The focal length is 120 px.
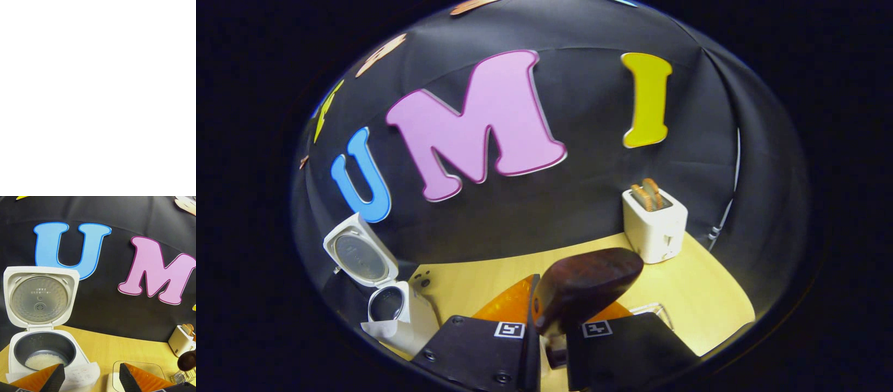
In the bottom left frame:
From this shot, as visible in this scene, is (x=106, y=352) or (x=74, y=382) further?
(x=106, y=352)

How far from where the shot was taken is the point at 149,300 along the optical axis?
552mm

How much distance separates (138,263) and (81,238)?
257mm

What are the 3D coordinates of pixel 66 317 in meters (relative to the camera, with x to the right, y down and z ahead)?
(-0.123, 0.101, 0.442)

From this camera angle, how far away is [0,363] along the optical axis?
28.8 cm

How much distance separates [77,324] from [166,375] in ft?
1.93

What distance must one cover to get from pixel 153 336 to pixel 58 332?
1.896 feet

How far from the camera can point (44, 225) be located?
41.6 cm

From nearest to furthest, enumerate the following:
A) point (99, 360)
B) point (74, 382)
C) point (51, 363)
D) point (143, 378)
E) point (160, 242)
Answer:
point (143, 378)
point (74, 382)
point (51, 363)
point (160, 242)
point (99, 360)

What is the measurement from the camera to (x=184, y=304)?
0.54m

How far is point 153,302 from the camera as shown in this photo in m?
0.55

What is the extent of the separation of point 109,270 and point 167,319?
0.45 metres

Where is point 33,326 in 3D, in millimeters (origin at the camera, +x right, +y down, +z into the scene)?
(-240, 130, 387)

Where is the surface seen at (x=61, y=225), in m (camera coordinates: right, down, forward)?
(-0.144, -0.335, 0.420)

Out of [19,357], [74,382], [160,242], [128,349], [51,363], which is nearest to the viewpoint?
[74,382]

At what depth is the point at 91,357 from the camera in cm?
48.6

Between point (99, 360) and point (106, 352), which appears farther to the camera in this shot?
point (106, 352)

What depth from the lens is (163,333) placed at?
2.121 feet

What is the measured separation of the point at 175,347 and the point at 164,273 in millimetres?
533

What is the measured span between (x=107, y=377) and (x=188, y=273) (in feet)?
2.09

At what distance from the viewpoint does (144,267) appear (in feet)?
1.57

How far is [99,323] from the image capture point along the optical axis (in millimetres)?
646

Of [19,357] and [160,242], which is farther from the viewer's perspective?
[160,242]
